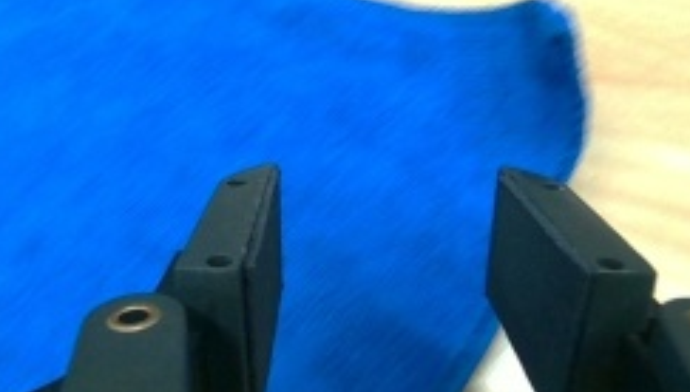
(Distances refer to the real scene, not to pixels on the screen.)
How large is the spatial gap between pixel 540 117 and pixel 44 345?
0.12 meters

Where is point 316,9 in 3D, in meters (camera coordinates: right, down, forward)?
(-0.009, -0.059, 0.194)

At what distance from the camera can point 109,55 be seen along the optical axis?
19.1 cm

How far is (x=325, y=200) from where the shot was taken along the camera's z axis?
0.493ft

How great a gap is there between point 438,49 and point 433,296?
2.96 inches

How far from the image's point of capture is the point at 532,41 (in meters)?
0.15

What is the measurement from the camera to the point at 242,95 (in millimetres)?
176

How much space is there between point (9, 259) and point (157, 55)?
0.250 ft

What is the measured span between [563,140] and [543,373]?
7.1 centimetres

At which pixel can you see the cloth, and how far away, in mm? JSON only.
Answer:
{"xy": [24, 69], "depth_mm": 190}

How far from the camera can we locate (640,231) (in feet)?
0.47

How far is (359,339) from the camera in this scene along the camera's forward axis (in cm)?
12.8

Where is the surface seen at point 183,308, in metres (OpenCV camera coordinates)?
(-0.019, 0.013, 0.071)

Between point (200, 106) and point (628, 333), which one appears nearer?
point (628, 333)

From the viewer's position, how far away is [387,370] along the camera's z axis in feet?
0.41

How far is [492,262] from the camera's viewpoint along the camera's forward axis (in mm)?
100

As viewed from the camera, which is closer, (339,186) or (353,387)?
(353,387)

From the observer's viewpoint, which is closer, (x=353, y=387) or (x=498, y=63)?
(x=353, y=387)
